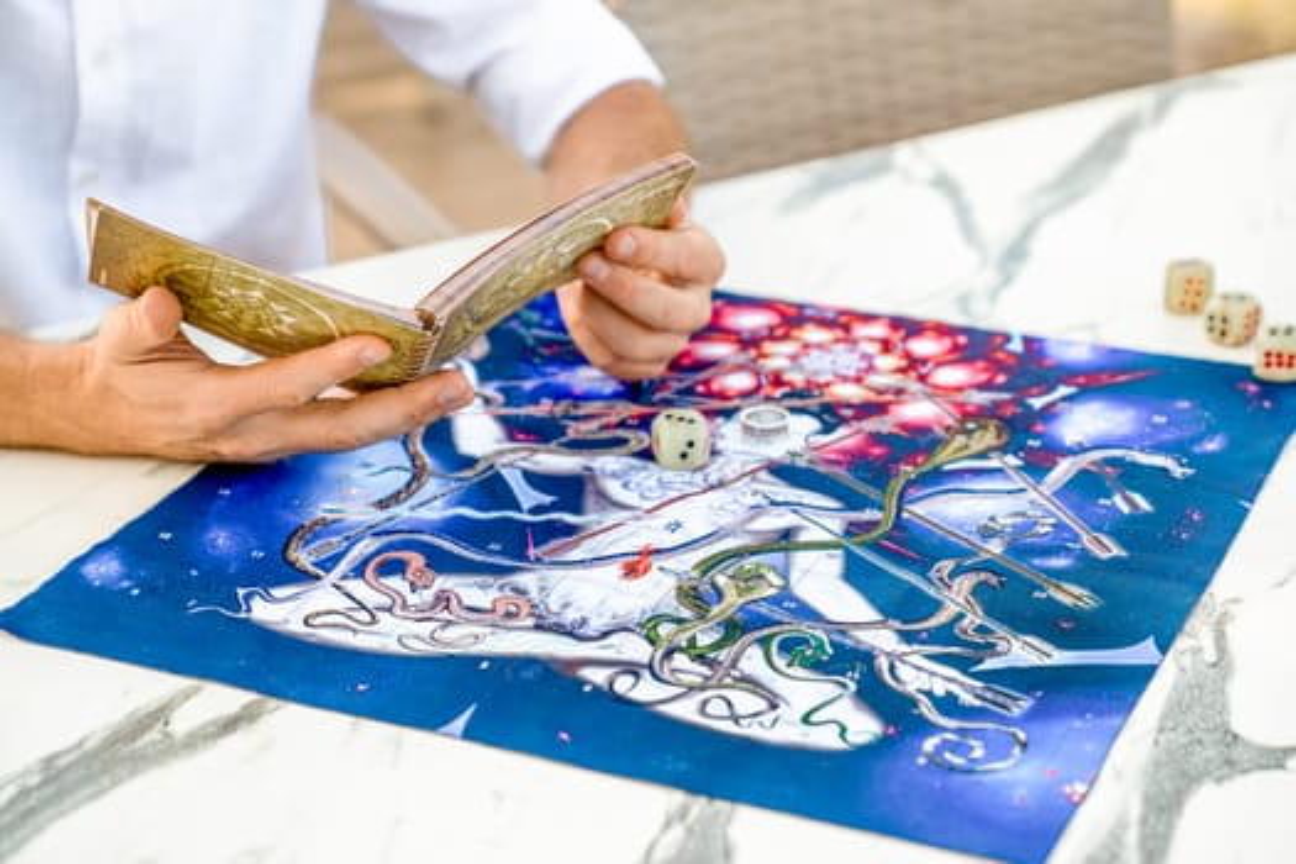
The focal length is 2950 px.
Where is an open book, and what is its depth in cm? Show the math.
Position in the image: (339, 312)
Endpoints: (97, 282), (665, 218)
Size in the image = sqrt((665 - 97)^2 + (282 - 218)^2) = 572 px
Physical size ≈ 24.0 cm
Depth = focal length * physical size / size in the image = 2950 * 24.0 / 572 = 123.8 cm
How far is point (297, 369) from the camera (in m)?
1.239
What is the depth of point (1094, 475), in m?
1.260
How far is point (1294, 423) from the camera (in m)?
1.307
